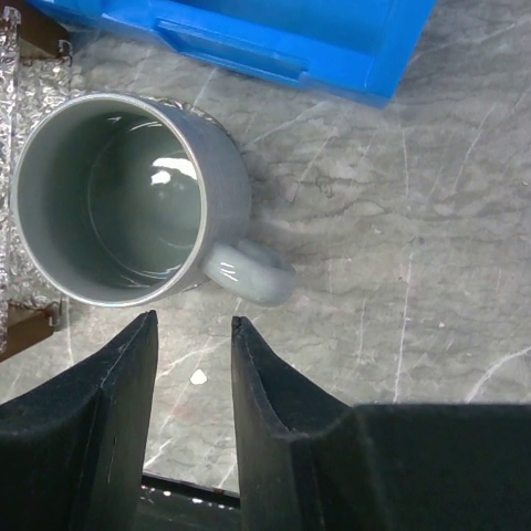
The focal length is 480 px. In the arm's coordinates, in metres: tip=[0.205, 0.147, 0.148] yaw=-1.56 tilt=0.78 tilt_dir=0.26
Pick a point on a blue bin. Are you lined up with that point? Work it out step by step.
Blue bin: at (254, 43)
Spot straight below the gripper: (230, 290)
Offset right in the image ≈ 0.006 m
Offset up in the image ≈ 0.108 m
Image right, in the arm's axes = (cos(yaw), sin(yaw)) = (cos(-1.56), sin(-1.56)) = (0.011, -1.000)
Image up, in the arm's axes = (-sin(yaw), cos(yaw)) = (1.000, 0.011)
Move = offset right × image right + offset up × image up = 0.006 × (0.011, -1.000) + 0.108 × (1.000, 0.011) = (0.108, -0.005) m
New position = tip + move = (0.205, 0.147) + (0.108, -0.005) = (0.313, 0.142) m
Distance to move = √(0.108² + (-0.005)²) = 0.108 m
Lined up (within 0.02 m)? 0.108 ≥ 0.02, so no
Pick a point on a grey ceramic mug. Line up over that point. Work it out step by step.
Grey ceramic mug: at (131, 198)
Spot straight below the gripper: (230, 290)
Offset right in the image ≈ -0.076 m
Offset up in the image ≈ 0.040 m
Image right, in the arm's axes = (cos(yaw), sin(yaw)) = (cos(-1.56), sin(-1.56)) = (0.011, -1.000)
Image up, in the arm's axes = (-sin(yaw), cos(yaw)) = (1.000, 0.011)
Move = offset right × image right + offset up × image up = -0.076 × (0.011, -1.000) + 0.040 × (1.000, 0.011) = (0.039, 0.076) m
New position = tip + move = (0.205, 0.147) + (0.039, 0.076) = (0.244, 0.223) m
Distance to move = √(0.039² + 0.076²) = 0.085 m
Lined up to begin with (within 0.02 m)? 0.085 ≥ 0.02, so no
